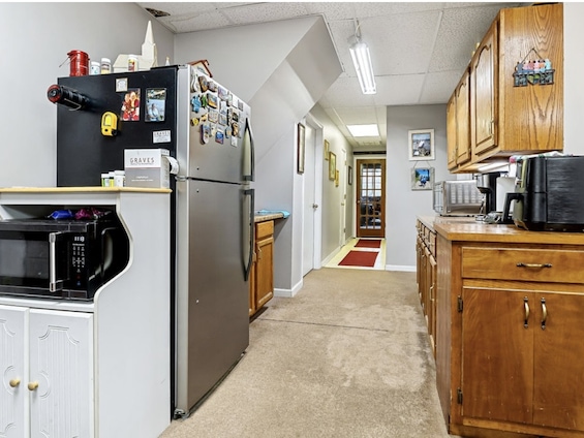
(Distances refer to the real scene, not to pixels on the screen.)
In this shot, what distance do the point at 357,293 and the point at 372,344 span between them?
4.72 ft

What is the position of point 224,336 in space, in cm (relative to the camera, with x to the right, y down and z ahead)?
(-40, 70, 207)

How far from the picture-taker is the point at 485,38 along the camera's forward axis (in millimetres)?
2390

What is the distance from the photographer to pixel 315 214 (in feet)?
17.4

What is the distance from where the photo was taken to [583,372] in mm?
1405

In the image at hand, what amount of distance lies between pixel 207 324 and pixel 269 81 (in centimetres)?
202

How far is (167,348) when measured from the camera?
165 cm

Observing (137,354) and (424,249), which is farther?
(424,249)

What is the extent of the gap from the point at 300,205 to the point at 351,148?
5.72 m

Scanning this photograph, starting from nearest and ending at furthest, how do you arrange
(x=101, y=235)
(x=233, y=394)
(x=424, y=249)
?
(x=101, y=235) → (x=233, y=394) → (x=424, y=249)

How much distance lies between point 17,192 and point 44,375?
2.39 feet

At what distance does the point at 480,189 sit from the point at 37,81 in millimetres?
2872

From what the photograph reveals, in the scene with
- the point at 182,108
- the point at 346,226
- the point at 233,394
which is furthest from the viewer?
the point at 346,226

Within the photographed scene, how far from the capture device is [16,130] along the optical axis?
1725 millimetres

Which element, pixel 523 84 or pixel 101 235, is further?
pixel 523 84

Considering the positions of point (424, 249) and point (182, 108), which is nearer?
point (182, 108)

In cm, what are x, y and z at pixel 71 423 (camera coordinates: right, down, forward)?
(-80, 74, 126)

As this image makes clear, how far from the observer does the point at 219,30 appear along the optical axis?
2.86 m

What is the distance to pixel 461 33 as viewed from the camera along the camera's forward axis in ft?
9.39

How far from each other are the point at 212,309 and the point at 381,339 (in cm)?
146

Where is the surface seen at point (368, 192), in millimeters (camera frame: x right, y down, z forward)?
(2201, -754, 9886)

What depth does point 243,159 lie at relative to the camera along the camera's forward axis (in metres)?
2.22

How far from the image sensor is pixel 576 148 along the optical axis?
2.08m
